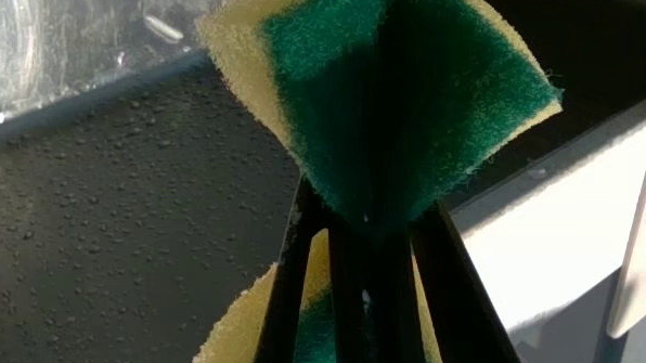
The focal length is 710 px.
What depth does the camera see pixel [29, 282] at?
The depth is 0.280 m.
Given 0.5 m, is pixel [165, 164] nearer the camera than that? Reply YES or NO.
YES
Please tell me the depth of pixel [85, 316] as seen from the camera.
The depth is 0.269 m.
